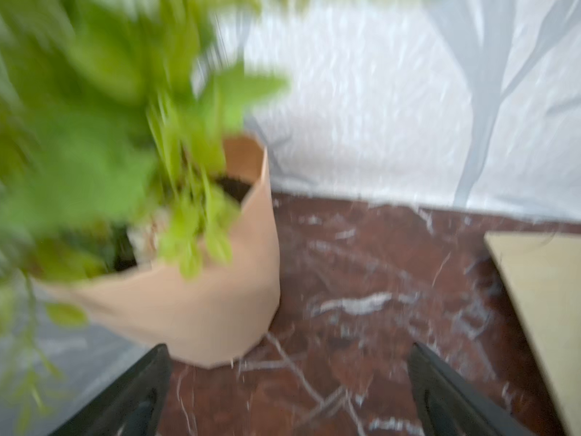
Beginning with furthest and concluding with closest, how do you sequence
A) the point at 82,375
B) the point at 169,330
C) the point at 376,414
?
1. the point at 82,375
2. the point at 376,414
3. the point at 169,330

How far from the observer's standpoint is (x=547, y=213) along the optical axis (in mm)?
347

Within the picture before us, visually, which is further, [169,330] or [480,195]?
[480,195]

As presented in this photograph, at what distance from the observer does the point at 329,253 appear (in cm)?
35.8

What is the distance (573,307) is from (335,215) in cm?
27.5

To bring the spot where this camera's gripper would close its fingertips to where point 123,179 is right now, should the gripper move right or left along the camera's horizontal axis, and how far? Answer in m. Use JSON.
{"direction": "left", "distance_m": 0.072}

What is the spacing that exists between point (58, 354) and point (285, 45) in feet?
1.478

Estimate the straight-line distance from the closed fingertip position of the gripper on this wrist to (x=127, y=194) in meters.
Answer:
0.091

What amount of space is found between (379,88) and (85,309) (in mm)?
388

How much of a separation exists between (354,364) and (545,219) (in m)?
0.332

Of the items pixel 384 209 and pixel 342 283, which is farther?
pixel 384 209

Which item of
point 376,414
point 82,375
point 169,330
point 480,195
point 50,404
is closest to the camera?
point 169,330

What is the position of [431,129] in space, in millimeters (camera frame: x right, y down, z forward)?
(206, -120, 355)

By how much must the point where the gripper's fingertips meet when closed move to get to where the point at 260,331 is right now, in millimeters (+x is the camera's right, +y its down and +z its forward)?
(-33, 68, 178)

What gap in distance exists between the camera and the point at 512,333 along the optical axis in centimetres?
25.1

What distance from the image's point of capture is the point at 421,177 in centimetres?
40.4

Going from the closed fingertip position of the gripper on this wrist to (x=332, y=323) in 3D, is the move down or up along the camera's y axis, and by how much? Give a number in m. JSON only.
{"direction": "down", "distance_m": 0.065}

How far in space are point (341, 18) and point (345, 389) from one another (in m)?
0.401

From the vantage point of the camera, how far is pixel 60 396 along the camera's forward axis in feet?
0.874

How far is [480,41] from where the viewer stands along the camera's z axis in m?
0.281

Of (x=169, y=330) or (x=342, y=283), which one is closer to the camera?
(x=169, y=330)

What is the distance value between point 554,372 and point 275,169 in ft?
1.441

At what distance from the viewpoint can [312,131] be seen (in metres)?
0.421

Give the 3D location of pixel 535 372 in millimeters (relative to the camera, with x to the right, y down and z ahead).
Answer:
(226, 133, 227)

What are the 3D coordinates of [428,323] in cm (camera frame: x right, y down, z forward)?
(15.2, 10.9, 26.9)

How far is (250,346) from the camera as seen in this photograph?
10.62 inches

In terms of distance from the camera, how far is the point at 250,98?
11.3 cm
